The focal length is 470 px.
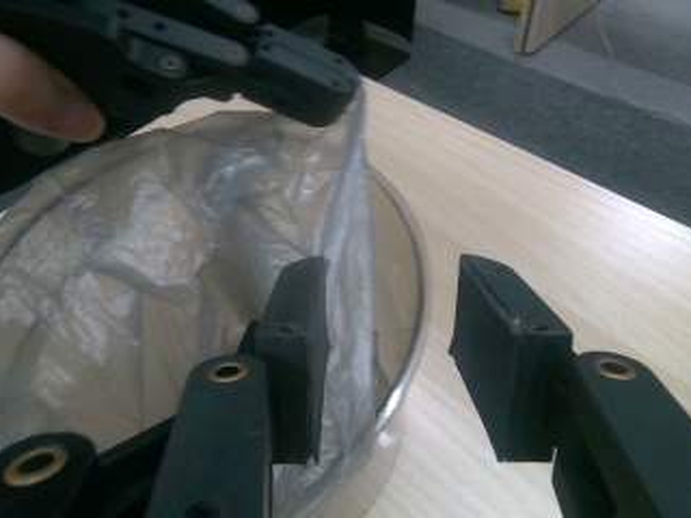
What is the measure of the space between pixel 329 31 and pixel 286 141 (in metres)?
1.572

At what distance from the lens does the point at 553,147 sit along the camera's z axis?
132.7 centimetres

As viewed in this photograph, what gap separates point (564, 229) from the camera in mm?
358

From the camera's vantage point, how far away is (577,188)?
38.1 cm

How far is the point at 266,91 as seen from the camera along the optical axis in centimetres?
16.6

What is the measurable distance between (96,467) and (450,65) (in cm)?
174.3

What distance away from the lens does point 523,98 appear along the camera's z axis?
146.9 centimetres

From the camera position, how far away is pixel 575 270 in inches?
13.19

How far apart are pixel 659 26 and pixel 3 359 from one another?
211.1 cm

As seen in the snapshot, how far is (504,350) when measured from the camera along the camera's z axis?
7.5cm

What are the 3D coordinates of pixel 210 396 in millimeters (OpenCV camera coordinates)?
(-18, 18, 62)

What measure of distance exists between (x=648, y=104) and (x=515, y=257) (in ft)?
4.597

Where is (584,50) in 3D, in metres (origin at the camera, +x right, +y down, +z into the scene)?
(0.818, -0.715, 1.591)

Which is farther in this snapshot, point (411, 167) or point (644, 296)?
point (411, 167)

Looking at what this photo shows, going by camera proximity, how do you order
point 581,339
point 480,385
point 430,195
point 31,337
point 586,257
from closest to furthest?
point 480,385, point 31,337, point 581,339, point 586,257, point 430,195

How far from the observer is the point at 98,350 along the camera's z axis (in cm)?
16.1

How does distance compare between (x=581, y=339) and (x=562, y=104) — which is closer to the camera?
(x=581, y=339)
